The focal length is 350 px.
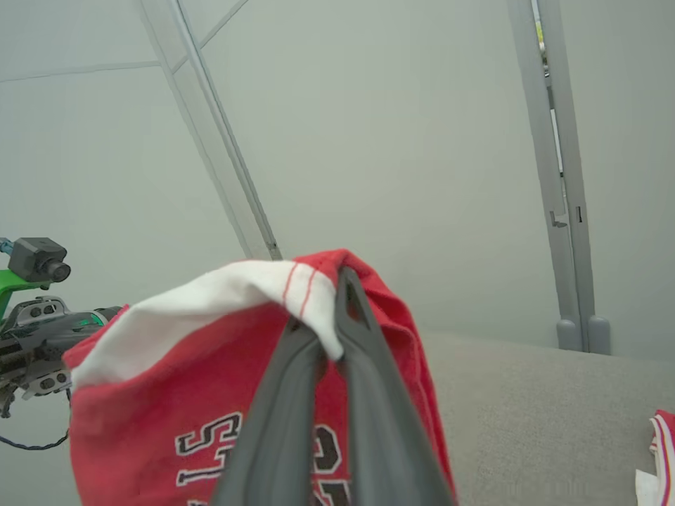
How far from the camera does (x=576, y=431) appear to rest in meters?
0.367

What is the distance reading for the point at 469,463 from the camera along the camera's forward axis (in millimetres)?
383

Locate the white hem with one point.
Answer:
(264, 287)

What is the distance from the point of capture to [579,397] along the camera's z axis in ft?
1.318

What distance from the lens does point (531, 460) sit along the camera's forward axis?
0.358 meters

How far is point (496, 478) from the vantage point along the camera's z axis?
35.7 cm

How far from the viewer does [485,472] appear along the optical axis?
36.7cm

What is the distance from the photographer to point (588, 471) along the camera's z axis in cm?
32.7

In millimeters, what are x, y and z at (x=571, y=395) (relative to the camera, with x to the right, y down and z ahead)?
(271, 165, 409)

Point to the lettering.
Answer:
(212, 433)

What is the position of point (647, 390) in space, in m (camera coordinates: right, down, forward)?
(0.334, 0.148, 0.375)

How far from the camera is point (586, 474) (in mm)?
325
